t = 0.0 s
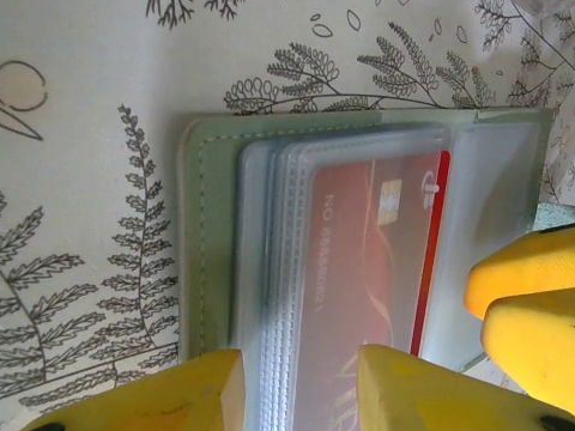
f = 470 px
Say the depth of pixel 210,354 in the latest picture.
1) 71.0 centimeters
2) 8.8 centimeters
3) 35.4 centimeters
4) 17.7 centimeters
2
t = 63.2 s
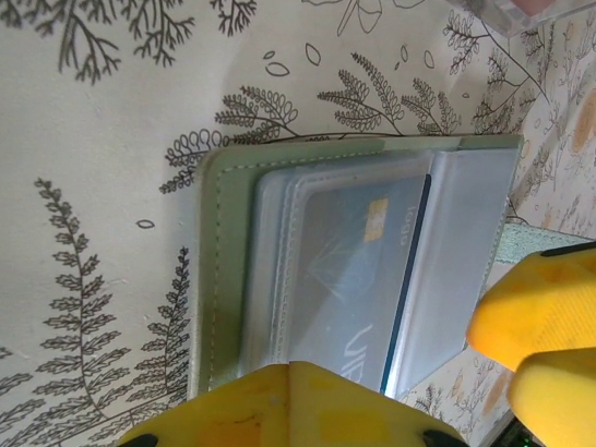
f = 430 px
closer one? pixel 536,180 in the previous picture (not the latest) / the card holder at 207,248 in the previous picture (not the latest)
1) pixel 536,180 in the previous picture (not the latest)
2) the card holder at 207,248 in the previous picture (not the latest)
2
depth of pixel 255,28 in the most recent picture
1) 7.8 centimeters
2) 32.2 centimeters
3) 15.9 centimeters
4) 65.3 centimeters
1
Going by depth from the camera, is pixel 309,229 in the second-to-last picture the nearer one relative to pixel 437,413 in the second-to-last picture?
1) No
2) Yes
1
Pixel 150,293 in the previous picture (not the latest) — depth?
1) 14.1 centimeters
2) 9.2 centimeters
2
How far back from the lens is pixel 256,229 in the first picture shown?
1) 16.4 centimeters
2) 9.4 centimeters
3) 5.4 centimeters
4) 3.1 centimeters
2
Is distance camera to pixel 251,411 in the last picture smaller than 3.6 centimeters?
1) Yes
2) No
2
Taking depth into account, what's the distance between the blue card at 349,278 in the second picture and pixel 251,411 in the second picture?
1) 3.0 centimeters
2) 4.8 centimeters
2
